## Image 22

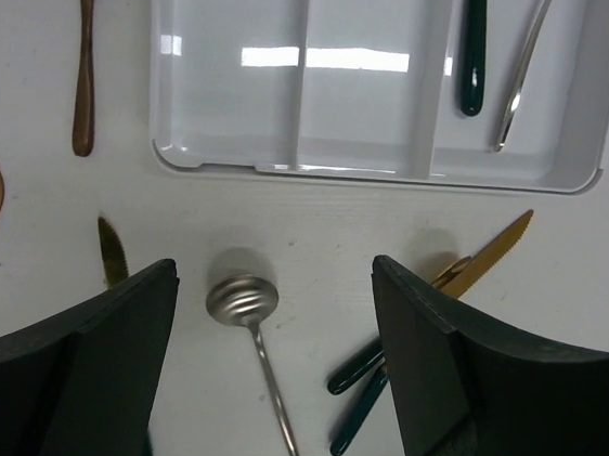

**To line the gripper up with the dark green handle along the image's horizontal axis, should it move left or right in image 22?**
Right.

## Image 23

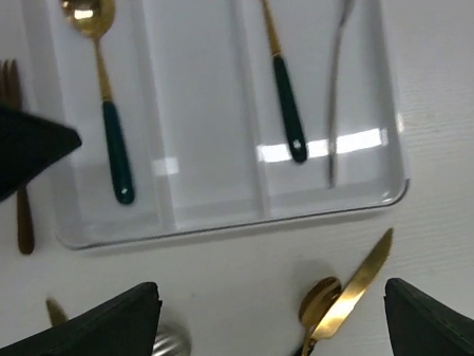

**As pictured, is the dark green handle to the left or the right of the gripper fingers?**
Left.

